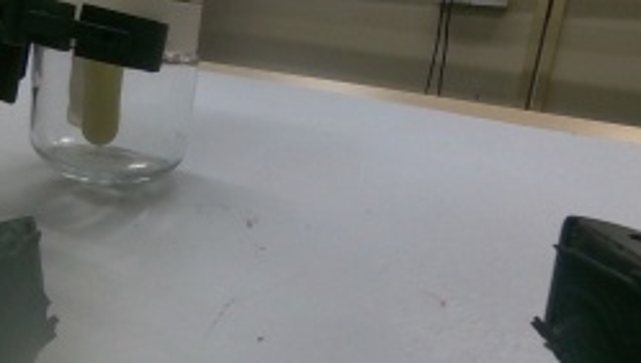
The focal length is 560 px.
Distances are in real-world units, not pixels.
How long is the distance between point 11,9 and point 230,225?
140 mm

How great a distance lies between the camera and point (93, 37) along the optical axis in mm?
229

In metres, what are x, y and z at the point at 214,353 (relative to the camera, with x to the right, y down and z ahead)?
(-0.039, 0.063, 0.200)

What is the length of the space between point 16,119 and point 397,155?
0.290 m

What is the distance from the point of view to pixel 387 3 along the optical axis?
1519 millimetres

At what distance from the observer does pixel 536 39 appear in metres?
1.427

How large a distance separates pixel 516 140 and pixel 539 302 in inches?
7.26

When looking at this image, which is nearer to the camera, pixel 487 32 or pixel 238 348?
pixel 238 348

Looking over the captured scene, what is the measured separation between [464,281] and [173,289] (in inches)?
4.92

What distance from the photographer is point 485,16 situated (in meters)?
1.449

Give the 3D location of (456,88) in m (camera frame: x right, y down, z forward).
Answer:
(0.350, -0.241, 1.536)

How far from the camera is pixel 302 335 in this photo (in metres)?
0.211

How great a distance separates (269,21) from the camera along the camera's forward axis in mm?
1661

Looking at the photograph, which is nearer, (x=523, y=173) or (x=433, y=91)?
(x=523, y=173)

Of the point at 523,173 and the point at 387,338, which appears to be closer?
the point at 387,338

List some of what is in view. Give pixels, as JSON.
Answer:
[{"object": "glass jar", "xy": [111, 119]}]

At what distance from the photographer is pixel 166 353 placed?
0.649 feet

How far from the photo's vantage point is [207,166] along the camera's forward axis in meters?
0.346
